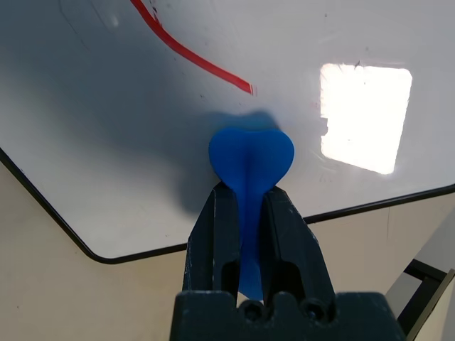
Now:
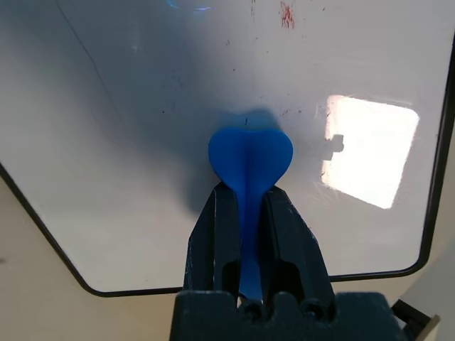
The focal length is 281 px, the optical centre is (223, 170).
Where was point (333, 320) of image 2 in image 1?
on the gripper
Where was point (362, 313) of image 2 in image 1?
on the gripper
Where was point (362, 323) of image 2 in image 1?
on the gripper
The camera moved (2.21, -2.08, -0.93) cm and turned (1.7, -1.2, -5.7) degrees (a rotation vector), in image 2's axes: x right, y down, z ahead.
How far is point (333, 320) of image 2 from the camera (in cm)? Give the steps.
In image 1: it moves with the camera, so can't triangulate
Depth ≈ 5.9 cm
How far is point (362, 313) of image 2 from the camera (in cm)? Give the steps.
In image 1: it moves with the camera, so can't triangulate
Depth ≈ 6.0 cm
